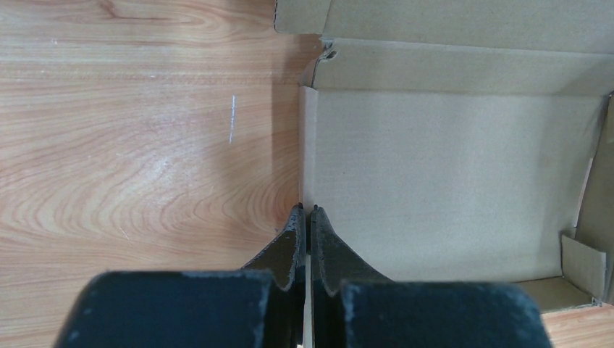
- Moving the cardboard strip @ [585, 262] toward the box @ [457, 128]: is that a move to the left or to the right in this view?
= left
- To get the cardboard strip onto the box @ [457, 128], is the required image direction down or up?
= up
